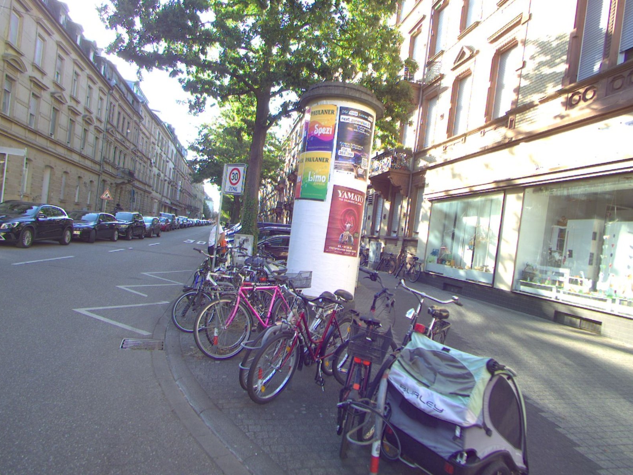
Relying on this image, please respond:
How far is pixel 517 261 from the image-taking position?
10356 millimetres

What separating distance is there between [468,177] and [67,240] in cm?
1539

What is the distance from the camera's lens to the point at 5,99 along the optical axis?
21712mm

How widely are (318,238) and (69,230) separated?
13.1 meters

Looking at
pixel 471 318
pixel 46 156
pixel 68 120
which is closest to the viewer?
pixel 471 318

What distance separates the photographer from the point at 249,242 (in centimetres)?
1098

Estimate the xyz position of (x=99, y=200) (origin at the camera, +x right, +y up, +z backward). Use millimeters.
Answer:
(-20542, 3336, -37387)

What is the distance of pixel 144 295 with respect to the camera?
7.96 metres

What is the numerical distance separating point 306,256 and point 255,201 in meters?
6.00

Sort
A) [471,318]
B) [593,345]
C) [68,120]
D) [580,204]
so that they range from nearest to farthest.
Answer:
[593,345]
[471,318]
[580,204]
[68,120]

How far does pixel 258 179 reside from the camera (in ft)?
41.9

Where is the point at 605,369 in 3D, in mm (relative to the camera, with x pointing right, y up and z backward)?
(4143, -1824, -5510)

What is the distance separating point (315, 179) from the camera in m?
7.22

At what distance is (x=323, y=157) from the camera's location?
717cm

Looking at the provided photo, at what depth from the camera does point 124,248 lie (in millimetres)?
17742

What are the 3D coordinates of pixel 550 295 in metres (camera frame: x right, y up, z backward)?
(5.58, -1.34, -9.23)

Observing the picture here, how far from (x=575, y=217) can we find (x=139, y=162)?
51718 mm

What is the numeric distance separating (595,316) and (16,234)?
16.1 metres

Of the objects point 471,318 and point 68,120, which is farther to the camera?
point 68,120

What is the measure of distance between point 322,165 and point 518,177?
6.49 meters

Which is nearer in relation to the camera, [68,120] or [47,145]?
[47,145]

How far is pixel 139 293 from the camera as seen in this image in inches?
319
